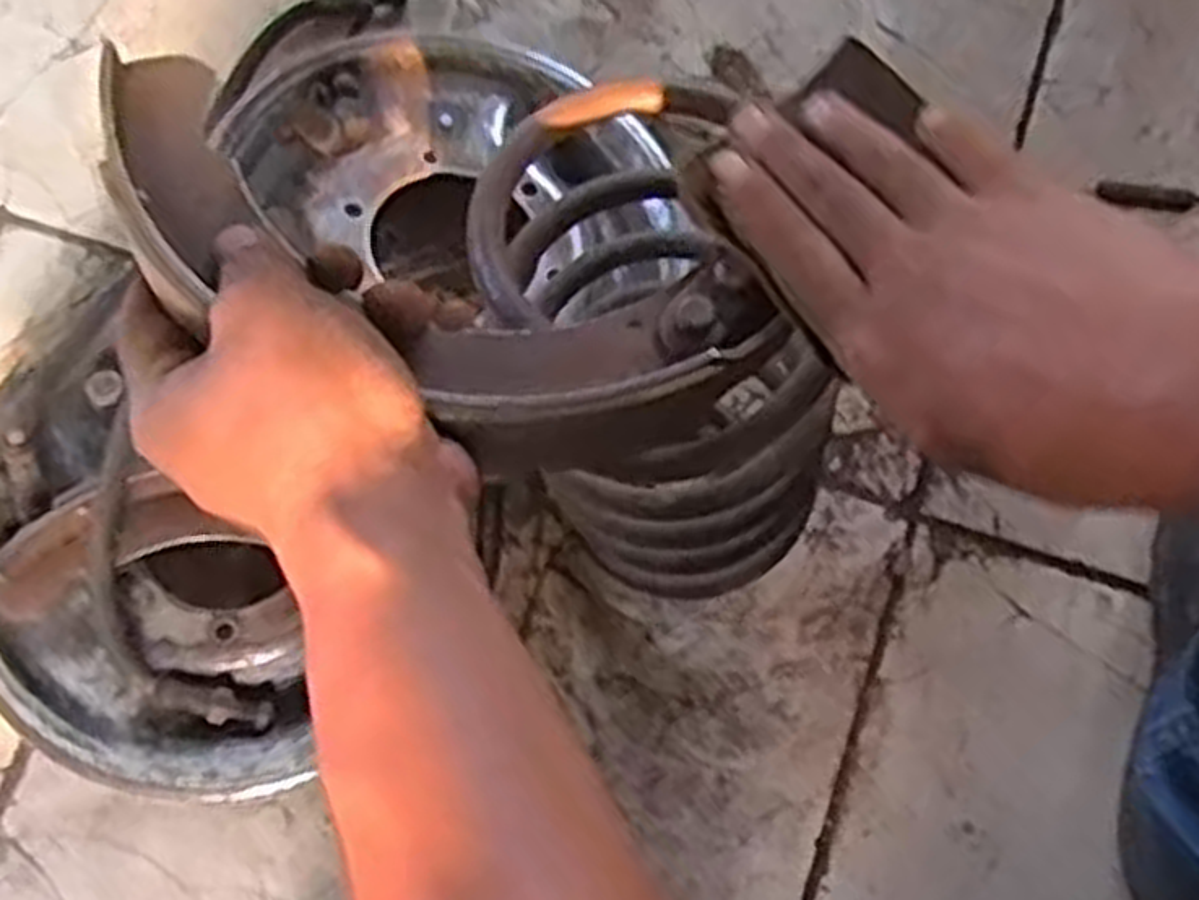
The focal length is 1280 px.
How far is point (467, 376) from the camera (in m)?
0.357
